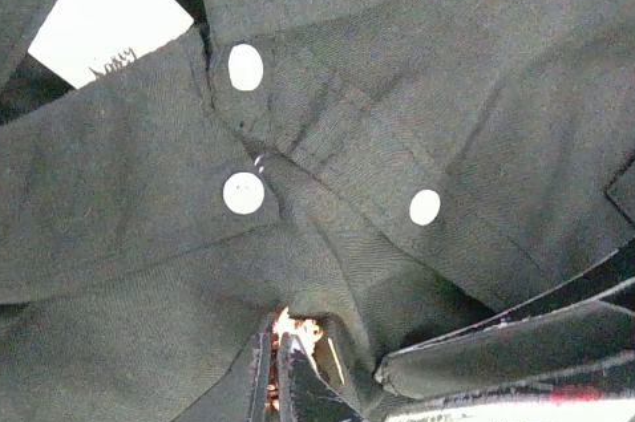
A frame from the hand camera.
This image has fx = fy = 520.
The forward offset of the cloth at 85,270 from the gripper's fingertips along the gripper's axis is 9 mm.
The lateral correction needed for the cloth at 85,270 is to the left.
